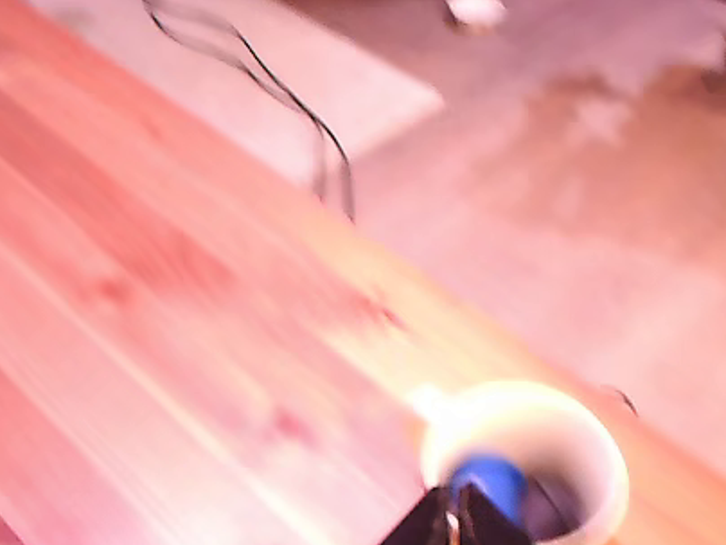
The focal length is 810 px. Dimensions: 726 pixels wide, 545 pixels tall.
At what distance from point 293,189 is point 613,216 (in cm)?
118.4

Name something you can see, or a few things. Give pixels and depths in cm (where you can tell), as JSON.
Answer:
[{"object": "cup", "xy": [584, 527], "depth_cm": 31.9}, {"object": "capsule", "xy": [486, 482]}]

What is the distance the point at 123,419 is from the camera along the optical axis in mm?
444

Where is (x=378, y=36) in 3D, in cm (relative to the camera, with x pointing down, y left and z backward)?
(-59.0, -4.1, -209.3)

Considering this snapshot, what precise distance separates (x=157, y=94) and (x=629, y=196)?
1.230 m

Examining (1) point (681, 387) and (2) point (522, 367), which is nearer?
(2) point (522, 367)

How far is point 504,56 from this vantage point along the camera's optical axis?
6.662 ft

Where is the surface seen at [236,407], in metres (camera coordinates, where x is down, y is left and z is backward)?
(0.074, 0.069, -0.447)

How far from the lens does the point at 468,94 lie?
1.916 m

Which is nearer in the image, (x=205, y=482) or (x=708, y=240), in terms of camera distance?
(x=205, y=482)

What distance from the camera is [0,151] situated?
1.997 ft

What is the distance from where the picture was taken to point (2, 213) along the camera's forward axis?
56.2cm

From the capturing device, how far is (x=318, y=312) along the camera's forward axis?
19.48 inches

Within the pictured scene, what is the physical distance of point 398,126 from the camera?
5.985 ft

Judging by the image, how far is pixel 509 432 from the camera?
14.13 inches

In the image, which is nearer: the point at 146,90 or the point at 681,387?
the point at 146,90

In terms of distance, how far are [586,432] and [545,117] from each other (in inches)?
63.13

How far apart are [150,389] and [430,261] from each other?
1.105 metres
